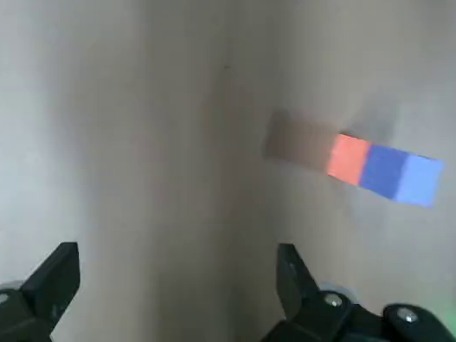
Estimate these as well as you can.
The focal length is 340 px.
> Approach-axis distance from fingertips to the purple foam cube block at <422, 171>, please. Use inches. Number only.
9.8
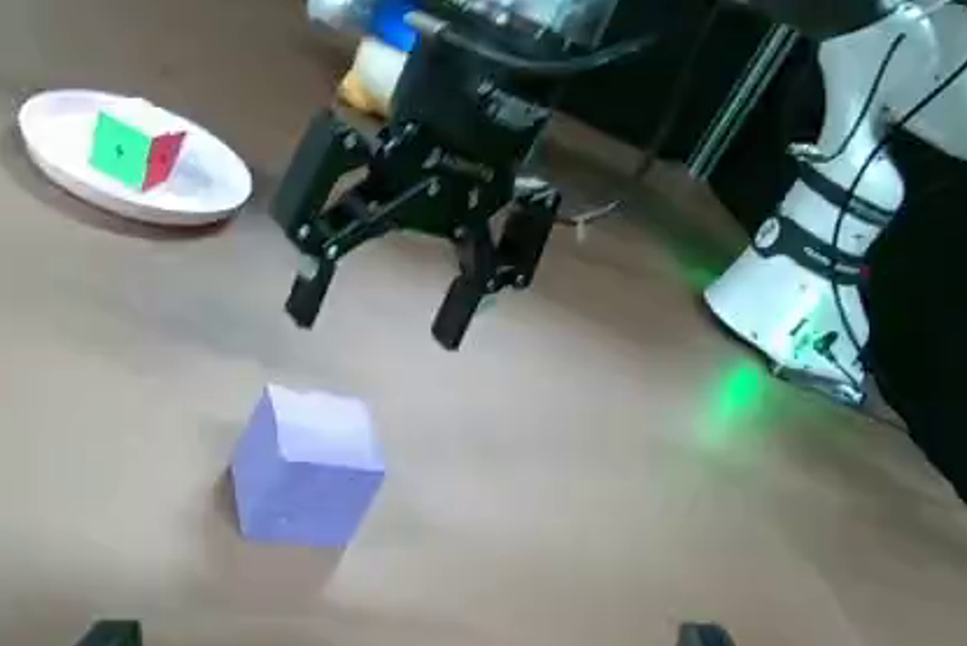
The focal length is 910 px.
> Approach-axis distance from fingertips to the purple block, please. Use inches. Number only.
11.4
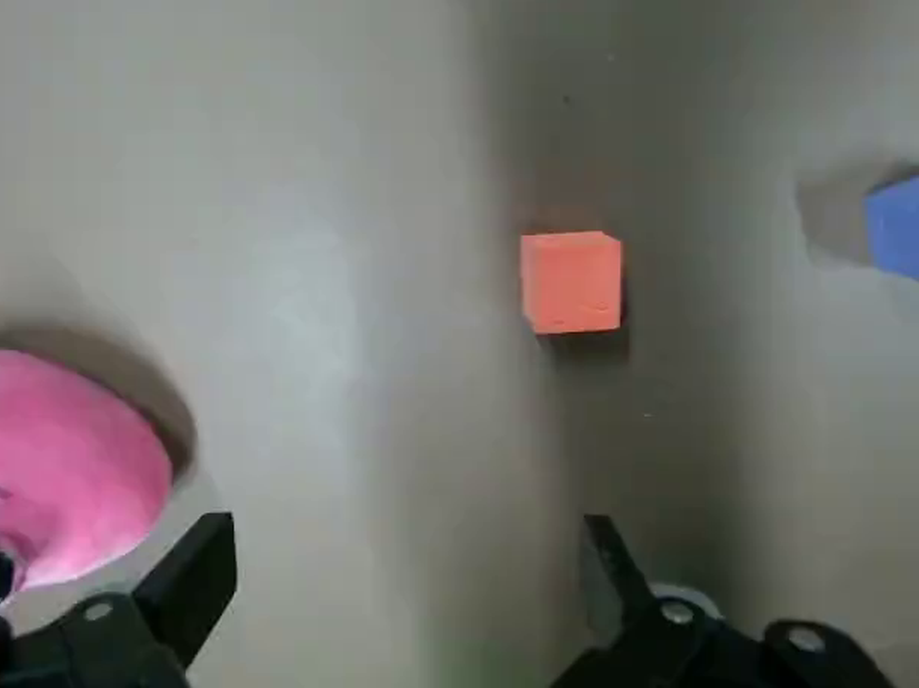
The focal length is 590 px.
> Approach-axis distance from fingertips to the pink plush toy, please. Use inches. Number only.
9.0
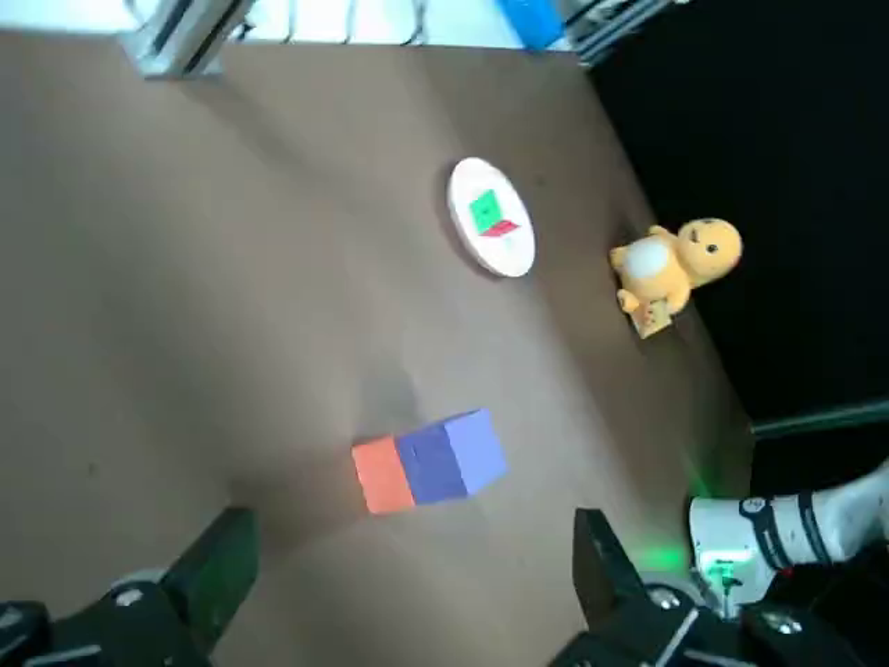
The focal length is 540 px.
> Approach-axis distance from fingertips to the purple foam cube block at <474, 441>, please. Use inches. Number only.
11.0
